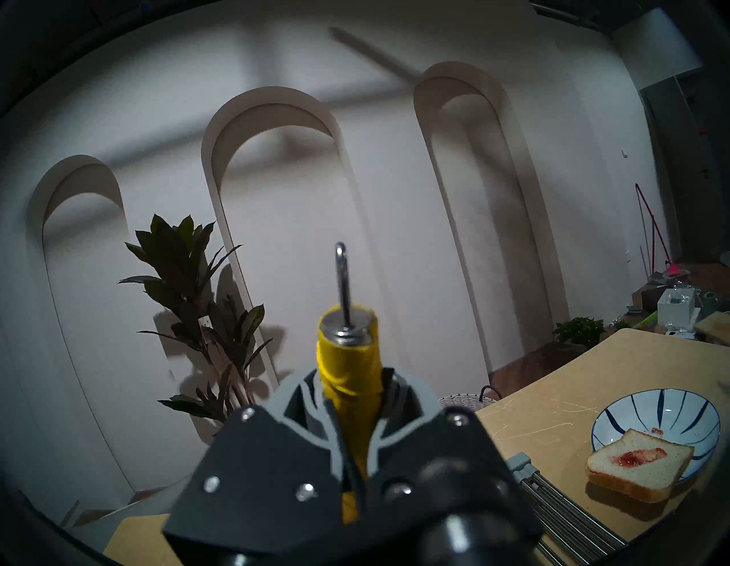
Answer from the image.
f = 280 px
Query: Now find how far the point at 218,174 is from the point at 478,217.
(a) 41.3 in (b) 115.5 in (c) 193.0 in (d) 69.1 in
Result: d
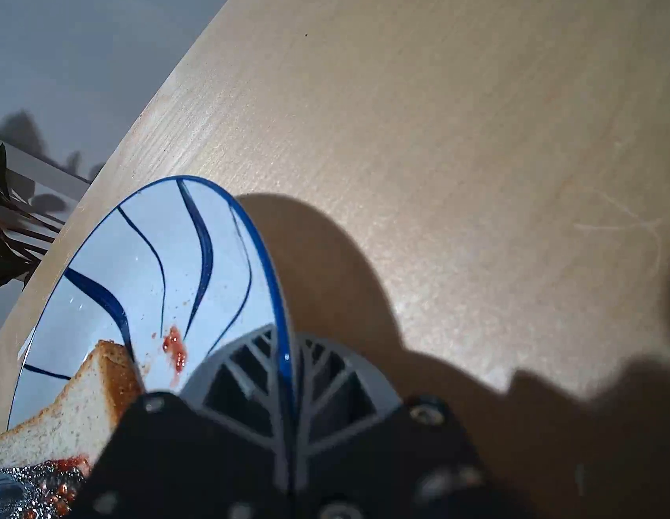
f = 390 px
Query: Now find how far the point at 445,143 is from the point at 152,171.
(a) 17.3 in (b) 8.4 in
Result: b
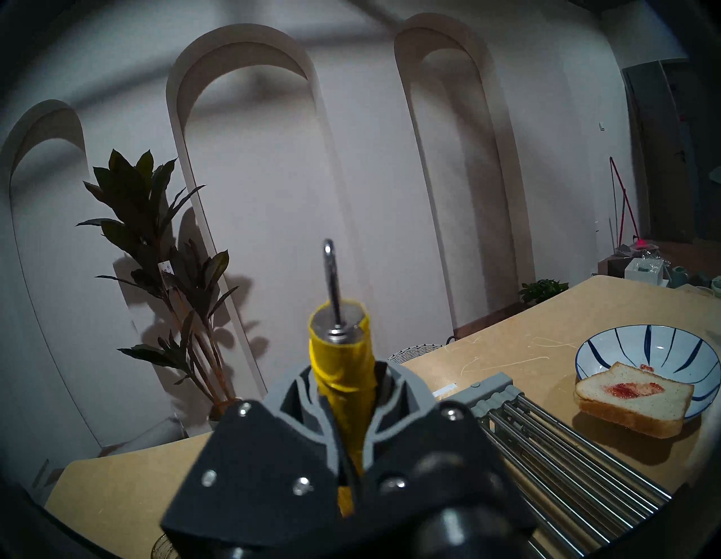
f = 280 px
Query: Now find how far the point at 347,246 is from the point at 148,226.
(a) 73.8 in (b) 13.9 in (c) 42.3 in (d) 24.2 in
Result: c
